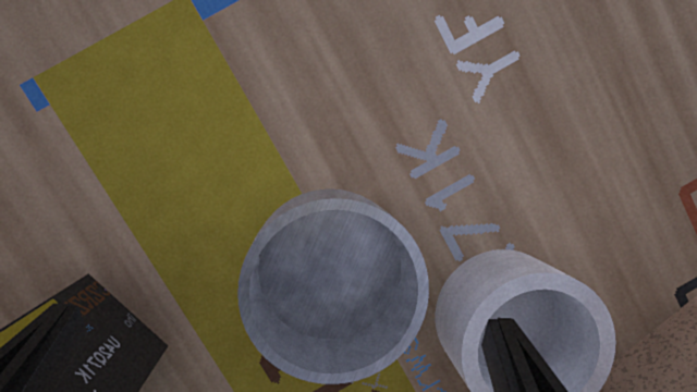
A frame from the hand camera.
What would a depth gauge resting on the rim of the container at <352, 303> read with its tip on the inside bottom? approximately 2.3 centimeters
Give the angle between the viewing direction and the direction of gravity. approximately 8 degrees
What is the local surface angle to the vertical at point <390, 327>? approximately 1 degree
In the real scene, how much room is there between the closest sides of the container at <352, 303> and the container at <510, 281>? approximately 1.3 centimeters
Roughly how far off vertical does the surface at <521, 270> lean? approximately 1 degree
